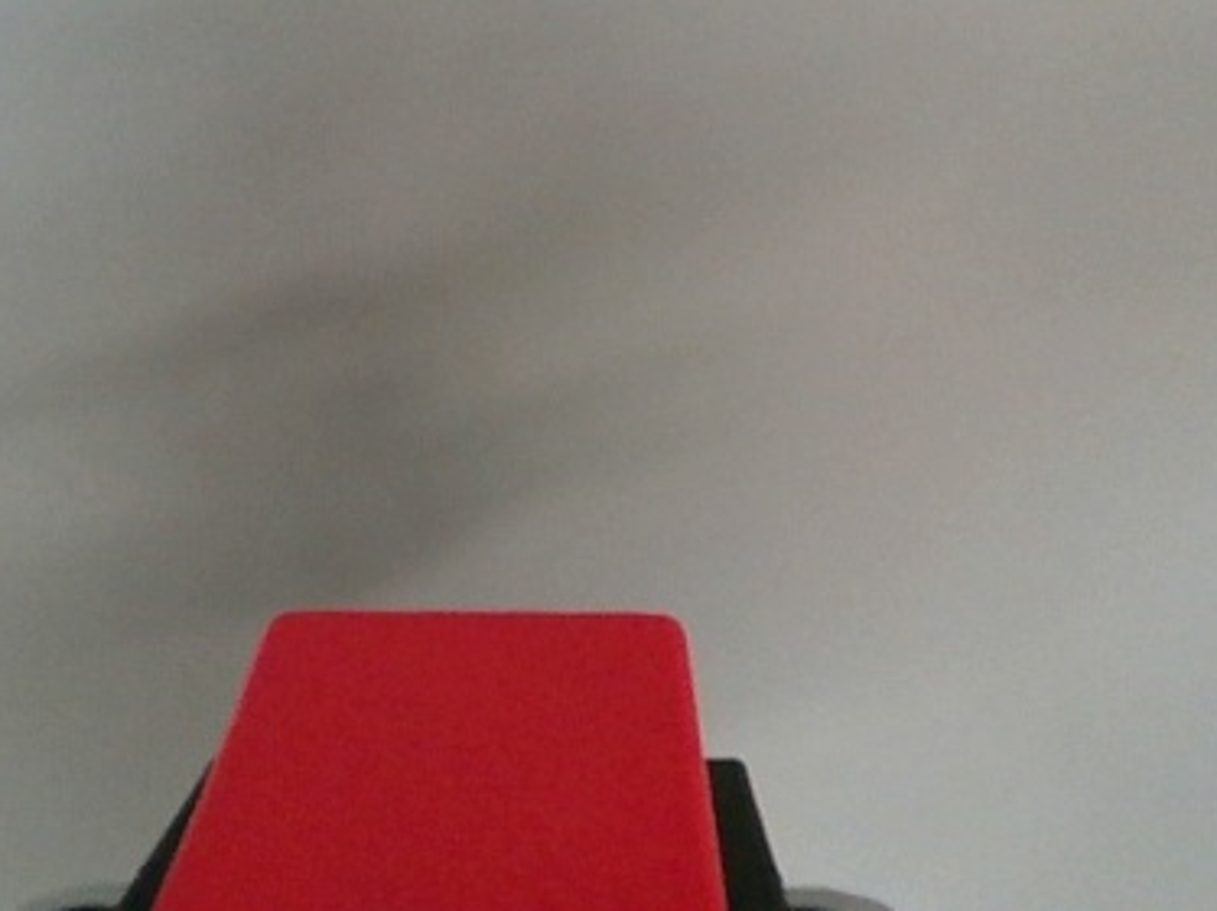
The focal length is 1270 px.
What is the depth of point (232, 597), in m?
0.312
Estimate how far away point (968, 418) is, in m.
0.335
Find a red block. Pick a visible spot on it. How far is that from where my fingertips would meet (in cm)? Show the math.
Where the fingertips would meet: pixel (474, 823), depth ≈ 16.4 cm
Red block: pixel (447, 886), depth ≈ 10.7 cm
Ahead = object depth - fingertip depth = 10.7 - 16.4 = -5.7 cm
Right of the fingertips ≈ 0.1 cm
Down from the fingertips ≈ -1.6 cm
Total distance = √(ahead² + right² + down²) = √((-5.7)² + 0.1² + (-1.6)²) = 5.9 cm
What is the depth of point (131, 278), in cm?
27.4
